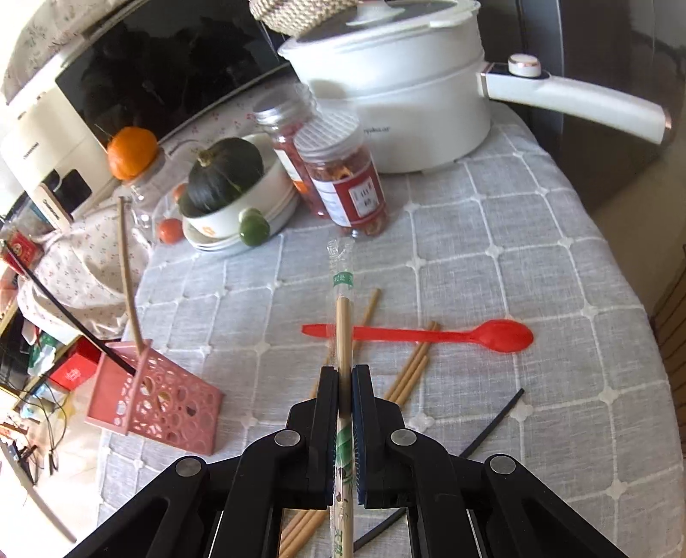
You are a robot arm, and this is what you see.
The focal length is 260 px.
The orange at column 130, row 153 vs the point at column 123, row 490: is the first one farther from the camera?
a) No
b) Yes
b
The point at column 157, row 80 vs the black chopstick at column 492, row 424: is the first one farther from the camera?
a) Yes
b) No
a
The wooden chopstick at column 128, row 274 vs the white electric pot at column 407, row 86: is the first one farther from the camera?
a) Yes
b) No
b
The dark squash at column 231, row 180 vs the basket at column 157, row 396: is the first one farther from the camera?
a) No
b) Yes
b
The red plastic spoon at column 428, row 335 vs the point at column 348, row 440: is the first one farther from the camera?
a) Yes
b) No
a
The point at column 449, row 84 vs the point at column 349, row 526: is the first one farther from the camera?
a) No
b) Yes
b
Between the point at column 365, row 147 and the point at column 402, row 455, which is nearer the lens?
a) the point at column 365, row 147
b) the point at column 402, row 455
b
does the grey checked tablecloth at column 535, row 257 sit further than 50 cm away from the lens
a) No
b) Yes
a
